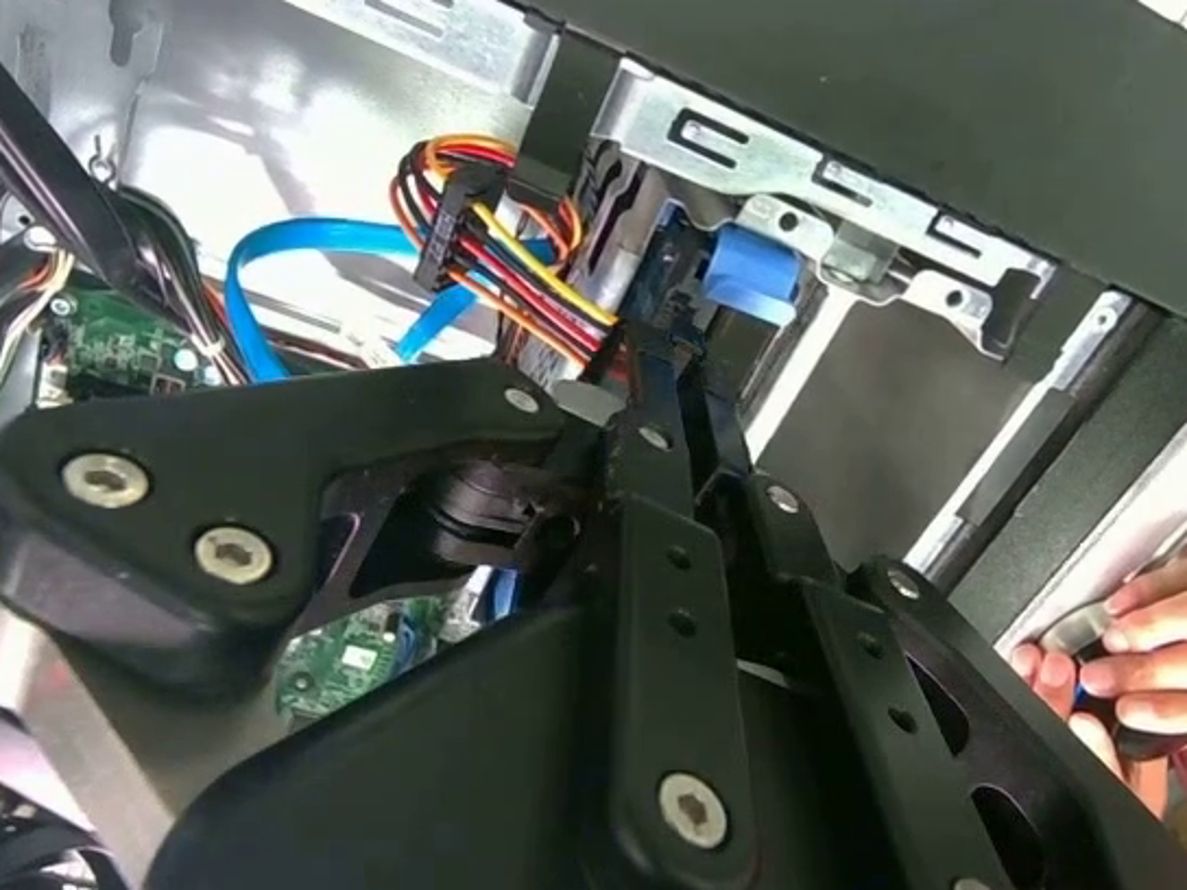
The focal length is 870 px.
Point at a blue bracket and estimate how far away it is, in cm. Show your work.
Location: (756, 275)
Edges: (711, 258), (796, 290)
Size in the image = √((796 - 711)² + (290 - 258)²) = 91 px
True size ≈ 1.7 cm
Distance from the camera = focal length × true size / size in the image = 870 × 1.7 / 91 = 16.3 cm
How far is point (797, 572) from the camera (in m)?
0.109
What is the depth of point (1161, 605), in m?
0.388
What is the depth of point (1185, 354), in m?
0.152
